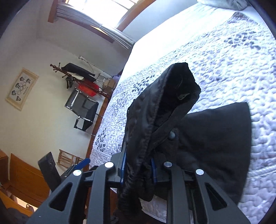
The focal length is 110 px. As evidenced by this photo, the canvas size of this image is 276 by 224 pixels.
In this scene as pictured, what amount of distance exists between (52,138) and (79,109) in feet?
3.298

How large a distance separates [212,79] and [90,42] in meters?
2.858

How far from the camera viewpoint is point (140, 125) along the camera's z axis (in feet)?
0.314

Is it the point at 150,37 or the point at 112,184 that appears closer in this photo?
the point at 112,184

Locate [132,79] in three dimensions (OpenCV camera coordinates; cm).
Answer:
(-4.5, -31.7, 84.5)

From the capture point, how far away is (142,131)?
0.091 meters

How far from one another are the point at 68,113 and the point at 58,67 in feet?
3.861

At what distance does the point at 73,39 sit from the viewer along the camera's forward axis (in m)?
1.823

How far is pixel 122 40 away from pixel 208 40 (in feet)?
6.636

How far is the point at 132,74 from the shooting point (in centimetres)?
91.3

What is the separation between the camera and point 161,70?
55.5 centimetres

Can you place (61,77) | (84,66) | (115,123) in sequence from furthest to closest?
(84,66) > (61,77) > (115,123)

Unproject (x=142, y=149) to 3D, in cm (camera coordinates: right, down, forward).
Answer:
(0.4, 2.6, 8.5)

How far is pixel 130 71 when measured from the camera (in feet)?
3.262

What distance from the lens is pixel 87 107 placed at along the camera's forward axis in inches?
87.10

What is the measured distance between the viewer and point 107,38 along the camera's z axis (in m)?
1.909

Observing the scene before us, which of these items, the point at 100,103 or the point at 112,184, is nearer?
the point at 112,184
